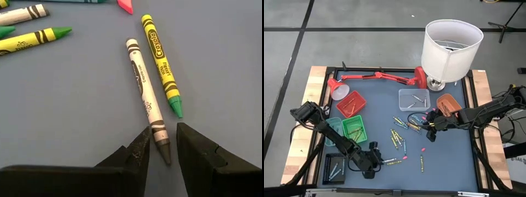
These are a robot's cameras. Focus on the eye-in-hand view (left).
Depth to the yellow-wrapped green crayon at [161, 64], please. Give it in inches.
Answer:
4.8 inches
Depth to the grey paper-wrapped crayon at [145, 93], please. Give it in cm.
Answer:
11.1 centimetres
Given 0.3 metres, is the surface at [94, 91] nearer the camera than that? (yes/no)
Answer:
Yes
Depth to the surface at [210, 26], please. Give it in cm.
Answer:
15.2 centimetres
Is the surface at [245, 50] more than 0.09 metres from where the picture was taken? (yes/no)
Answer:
Yes
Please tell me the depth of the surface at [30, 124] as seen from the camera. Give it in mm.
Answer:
107 millimetres
